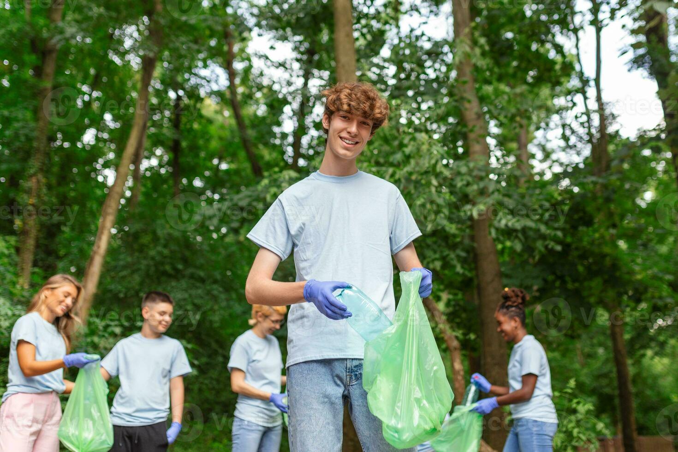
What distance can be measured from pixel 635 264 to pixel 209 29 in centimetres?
868

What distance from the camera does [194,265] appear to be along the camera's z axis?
39.2 ft

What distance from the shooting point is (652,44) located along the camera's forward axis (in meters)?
7.67

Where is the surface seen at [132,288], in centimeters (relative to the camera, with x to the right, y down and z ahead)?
(-362, 109, 1133)

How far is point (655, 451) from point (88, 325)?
14.3 metres

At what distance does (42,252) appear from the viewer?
12.0 metres

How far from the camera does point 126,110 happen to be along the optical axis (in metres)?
14.5

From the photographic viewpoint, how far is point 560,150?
417 inches

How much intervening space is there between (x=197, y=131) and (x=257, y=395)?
482 inches

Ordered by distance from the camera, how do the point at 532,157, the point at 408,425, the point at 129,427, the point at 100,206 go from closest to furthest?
the point at 408,425
the point at 129,427
the point at 532,157
the point at 100,206

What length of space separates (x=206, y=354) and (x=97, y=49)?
22.3 feet

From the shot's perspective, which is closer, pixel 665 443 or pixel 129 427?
pixel 129 427

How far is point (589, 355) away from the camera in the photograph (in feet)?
61.0

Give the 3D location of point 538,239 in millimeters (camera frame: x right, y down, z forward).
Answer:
(2436, 166, 7891)

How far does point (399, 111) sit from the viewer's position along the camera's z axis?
24.2 feet

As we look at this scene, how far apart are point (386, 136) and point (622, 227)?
13.9 feet

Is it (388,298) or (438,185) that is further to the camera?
(438,185)

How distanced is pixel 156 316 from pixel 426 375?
2.92 metres

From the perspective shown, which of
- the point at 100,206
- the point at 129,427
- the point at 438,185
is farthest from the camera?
the point at 100,206

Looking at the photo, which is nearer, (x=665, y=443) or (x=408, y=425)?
(x=408, y=425)

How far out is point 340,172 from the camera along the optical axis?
2111 millimetres

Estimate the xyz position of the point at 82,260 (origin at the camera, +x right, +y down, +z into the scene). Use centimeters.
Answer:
(-471, 63, 1188)

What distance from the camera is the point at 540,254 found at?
8.45 metres
